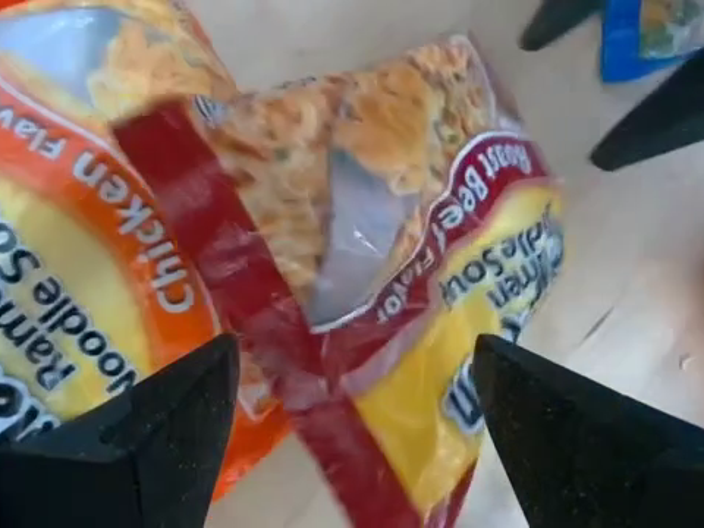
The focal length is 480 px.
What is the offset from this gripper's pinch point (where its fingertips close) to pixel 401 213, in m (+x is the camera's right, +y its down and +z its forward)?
(0.011, -0.033, 0.009)

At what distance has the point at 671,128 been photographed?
15.8cm

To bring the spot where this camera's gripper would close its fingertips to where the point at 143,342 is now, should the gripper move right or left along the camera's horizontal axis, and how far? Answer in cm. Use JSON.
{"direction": "left", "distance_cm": 5.1}

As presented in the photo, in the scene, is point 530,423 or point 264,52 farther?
point 264,52

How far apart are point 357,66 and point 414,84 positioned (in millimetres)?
54

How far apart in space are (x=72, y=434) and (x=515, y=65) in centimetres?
21.2

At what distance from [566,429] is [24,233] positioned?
11.1 centimetres

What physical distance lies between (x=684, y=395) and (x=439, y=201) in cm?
21.0

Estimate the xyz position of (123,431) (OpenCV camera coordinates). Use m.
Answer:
(-0.030, 0.022, 0.060)

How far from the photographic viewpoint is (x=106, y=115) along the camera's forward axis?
105 millimetres

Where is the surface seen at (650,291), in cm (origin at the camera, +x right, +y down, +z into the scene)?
(14.5, 1.3, 24.4)

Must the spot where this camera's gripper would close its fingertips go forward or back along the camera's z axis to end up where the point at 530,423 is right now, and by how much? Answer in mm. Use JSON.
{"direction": "back", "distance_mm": 24}

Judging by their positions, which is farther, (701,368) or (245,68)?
(701,368)

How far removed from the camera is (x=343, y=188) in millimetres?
113

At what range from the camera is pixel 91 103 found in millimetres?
104

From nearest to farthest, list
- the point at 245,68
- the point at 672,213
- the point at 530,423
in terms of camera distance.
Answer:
the point at 530,423 < the point at 245,68 < the point at 672,213

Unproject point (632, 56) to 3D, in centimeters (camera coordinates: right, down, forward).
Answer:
(12.9, -9.6, 23.1)

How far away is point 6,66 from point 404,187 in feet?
0.309

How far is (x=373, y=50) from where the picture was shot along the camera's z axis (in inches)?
6.97

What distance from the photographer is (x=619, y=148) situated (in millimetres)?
164

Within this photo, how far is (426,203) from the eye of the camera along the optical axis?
0.123 meters

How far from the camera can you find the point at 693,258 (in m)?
0.259

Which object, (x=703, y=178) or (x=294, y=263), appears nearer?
(x=294, y=263)

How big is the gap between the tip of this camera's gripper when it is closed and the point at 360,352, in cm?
0.2

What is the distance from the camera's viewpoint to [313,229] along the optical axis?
0.110 metres

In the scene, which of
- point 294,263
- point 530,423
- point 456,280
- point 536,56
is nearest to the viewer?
point 530,423

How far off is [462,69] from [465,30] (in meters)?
0.068
